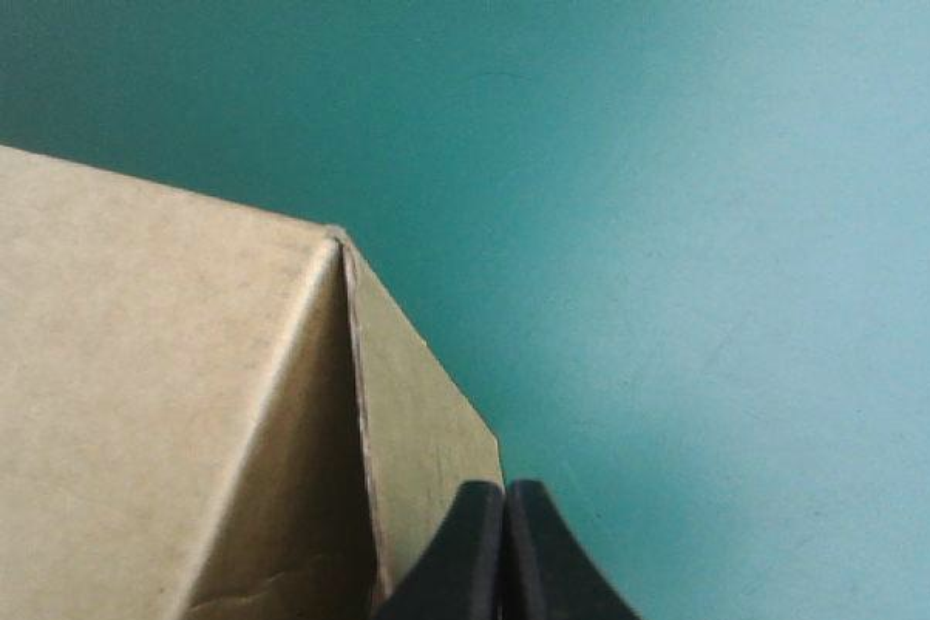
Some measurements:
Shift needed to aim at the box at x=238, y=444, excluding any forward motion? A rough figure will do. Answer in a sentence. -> The end effector points straight at the box at x=238, y=444 after shifting 0.04 metres to the left and 0.02 metres up.
